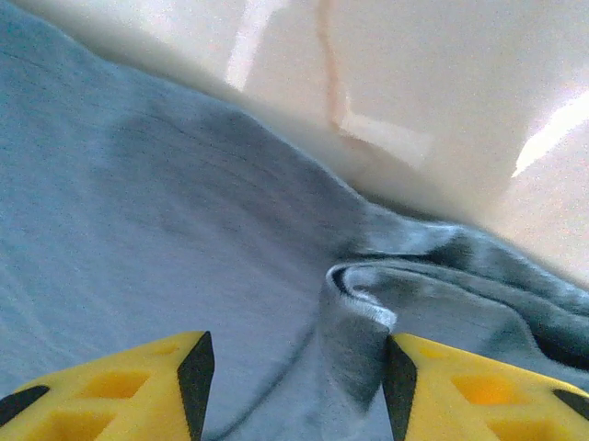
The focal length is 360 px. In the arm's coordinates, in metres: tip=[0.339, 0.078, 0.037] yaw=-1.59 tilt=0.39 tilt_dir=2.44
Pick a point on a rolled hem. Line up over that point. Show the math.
Rolled hem: at (354, 299)
Going straight down, the gripper lands at: (315, 286)
Offset right in the picture ≈ 0.012 m
Offset up in the picture ≈ 0.010 m, ignoring height (the point only appears below the landing spot because of the viewpoint)
Picture right, in the arm's axes = (cos(yaw), sin(yaw)) = (cos(-1.59), sin(-1.59)) = (-0.019, -1.000)
Picture up, in the arm's axes = (-sin(yaw), cos(yaw)) = (1.000, -0.019)
Move = offset right × picture right + offset up × picture up = 0.012 × (-0.019, -1.000) + 0.010 × (1.000, -0.019) = (0.010, -0.012) m
Target = tip + move = (0.339, 0.078) + (0.010, -0.012) = (0.349, 0.066) m
Length of the move = √(0.010² + (-0.012)²) = 0.016 m
Lined up before moving (within 0.02 m)? 0.016 < 0.02, so yes
